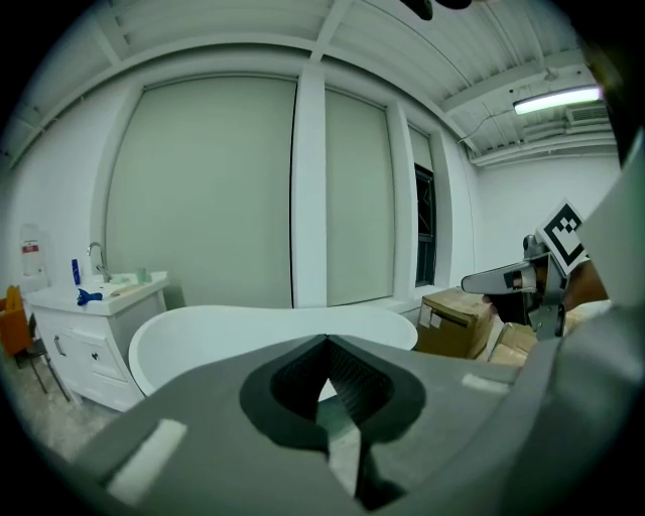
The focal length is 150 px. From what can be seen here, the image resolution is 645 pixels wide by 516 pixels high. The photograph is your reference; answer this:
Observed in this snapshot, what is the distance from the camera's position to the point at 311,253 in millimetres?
956

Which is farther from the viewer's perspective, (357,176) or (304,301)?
(357,176)

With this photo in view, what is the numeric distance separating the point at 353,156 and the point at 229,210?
1.066 metres

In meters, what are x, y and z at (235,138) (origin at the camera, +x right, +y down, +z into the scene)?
(-0.620, -0.843, 0.805)

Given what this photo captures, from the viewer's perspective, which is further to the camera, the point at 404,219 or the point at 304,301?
the point at 404,219

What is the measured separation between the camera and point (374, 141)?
1.215 metres

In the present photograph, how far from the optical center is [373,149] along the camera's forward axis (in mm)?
1218

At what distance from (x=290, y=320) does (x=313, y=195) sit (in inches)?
31.39

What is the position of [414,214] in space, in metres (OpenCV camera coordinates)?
(0.808, -0.408, 1.224)

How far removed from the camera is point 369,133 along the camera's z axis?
1.186 m

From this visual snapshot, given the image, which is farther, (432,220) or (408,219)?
(432,220)

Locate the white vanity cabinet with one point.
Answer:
(86, 343)

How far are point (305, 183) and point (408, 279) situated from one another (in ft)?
3.829

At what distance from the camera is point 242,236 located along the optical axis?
91.1 centimetres

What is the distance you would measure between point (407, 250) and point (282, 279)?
1095mm

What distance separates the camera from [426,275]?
1826mm

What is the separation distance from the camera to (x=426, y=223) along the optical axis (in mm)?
1758

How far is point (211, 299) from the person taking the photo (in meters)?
0.862
